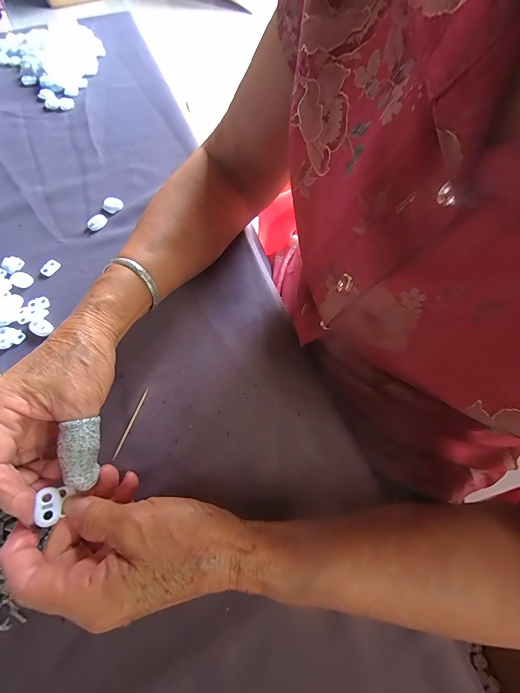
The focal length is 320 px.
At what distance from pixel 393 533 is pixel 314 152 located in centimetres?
26.0

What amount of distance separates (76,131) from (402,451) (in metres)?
0.58

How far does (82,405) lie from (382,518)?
21.7cm

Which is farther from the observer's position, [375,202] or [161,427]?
[161,427]

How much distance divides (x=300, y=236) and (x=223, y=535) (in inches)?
8.02

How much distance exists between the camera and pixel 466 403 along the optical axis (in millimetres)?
185

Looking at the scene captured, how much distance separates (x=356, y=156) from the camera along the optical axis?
0.19m

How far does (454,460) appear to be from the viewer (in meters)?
0.31

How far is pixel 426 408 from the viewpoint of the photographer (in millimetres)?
270

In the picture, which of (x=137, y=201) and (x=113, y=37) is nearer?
(x=137, y=201)

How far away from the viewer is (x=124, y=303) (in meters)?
0.26

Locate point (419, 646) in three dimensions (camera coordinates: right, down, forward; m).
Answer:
(0.105, 0.197, 0.213)

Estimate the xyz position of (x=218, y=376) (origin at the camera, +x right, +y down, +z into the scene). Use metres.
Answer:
(-0.038, 0.027, 0.292)

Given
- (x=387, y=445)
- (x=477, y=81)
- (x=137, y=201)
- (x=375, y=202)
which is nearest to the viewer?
(x=477, y=81)

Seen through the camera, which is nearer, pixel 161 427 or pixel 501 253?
pixel 501 253

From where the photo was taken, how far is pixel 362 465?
10.19 inches

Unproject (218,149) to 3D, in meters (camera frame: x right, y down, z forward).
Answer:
(-0.039, -0.186, 0.302)

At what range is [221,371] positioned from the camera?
29.4cm

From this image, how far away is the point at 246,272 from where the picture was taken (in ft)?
1.13

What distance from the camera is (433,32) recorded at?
5.50 inches

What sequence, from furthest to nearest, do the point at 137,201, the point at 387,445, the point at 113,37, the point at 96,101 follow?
the point at 113,37 > the point at 96,101 > the point at 137,201 > the point at 387,445

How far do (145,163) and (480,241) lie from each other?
0.41 m

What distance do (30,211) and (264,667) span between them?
48.6 cm
